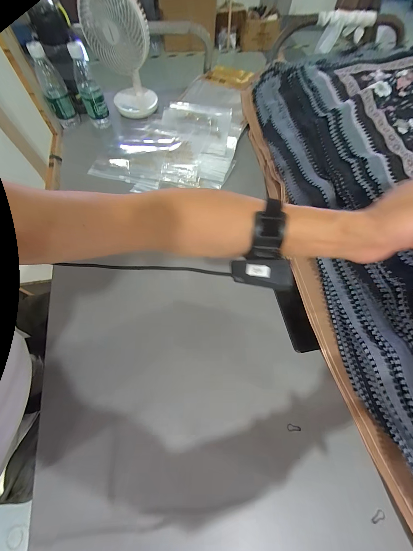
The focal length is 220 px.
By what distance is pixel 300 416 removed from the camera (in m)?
0.363

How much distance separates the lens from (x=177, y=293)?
43.4 centimetres

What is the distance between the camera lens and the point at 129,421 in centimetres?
36.1

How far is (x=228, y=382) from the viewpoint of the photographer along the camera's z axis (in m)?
0.406

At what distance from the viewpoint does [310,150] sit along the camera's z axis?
0.480 meters

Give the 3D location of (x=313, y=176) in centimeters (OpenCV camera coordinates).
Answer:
(22.7, -20.9, 46.2)

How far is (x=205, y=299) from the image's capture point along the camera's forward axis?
0.435m

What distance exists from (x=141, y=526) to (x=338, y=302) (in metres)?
0.456

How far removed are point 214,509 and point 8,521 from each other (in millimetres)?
1037

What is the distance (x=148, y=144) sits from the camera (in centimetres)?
59.1

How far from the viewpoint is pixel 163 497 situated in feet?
1.058

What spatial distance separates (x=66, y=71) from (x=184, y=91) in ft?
1.128

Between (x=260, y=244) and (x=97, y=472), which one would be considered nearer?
(x=260, y=244)

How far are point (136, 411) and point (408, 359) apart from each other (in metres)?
0.422

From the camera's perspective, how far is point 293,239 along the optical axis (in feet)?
0.798

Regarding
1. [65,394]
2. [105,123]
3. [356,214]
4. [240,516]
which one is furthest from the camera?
[105,123]

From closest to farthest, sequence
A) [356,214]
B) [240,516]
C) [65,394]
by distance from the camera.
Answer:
[356,214]
[240,516]
[65,394]

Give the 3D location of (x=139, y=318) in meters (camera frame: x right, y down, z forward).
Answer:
(-0.135, 0.087, 0.439)

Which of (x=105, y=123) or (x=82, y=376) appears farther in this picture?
(x=105, y=123)

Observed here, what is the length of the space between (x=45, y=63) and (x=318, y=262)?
816 mm

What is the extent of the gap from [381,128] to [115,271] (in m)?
0.613

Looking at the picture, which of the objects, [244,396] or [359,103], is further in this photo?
[359,103]

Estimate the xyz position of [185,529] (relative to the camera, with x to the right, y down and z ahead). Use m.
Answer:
(-0.029, 0.352, 0.302)
